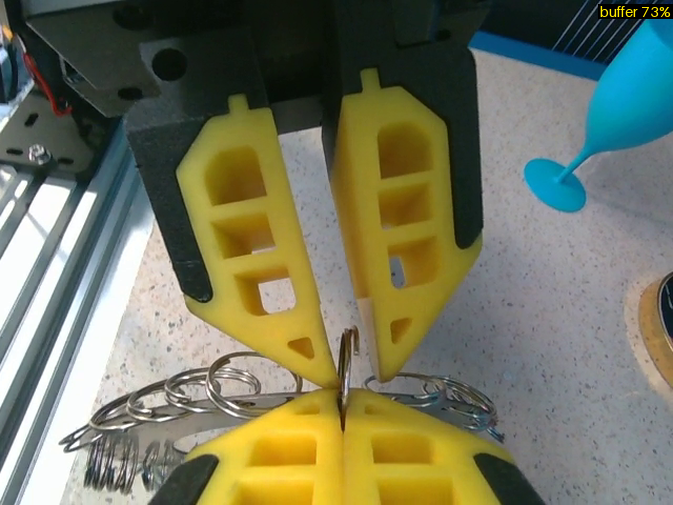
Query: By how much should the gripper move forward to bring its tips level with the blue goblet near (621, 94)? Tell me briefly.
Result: Approx. 28.7 centimetres.
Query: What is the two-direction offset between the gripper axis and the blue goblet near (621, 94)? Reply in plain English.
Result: 22.7 centimetres to the right and 4.4 centimetres up in the end effector's frame.
